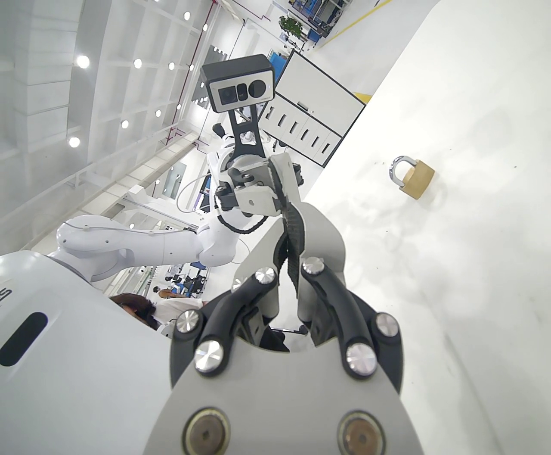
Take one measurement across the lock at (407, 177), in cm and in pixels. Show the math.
Actual size ≈ 4.4 cm
Opposite edges: (400, 189), (419, 160)
Apparent size = sqrt((419 - 400)^2 + (189 - 160)^2) = 35 px
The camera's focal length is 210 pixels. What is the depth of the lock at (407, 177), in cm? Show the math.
Depth = focal length * actual size / apparent size = 210 * 4.4 / 35 = 26.4 cm
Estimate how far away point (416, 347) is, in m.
0.200
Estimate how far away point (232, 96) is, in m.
0.200
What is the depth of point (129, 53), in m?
3.556
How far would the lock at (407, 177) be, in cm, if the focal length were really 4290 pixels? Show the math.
Depth = focal length * actual size / apparent size = 4290 * 4.4 / 35 = 539.3 cm
